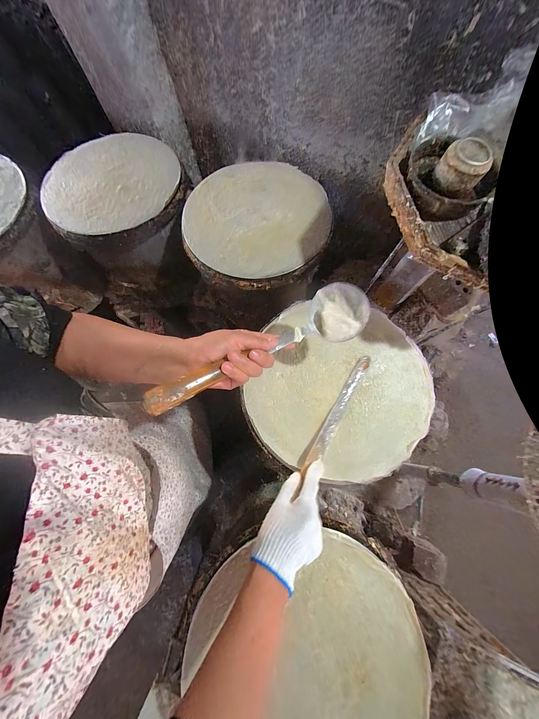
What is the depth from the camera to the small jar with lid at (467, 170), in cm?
34.2
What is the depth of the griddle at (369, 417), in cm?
47.9
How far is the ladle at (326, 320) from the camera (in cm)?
32.5
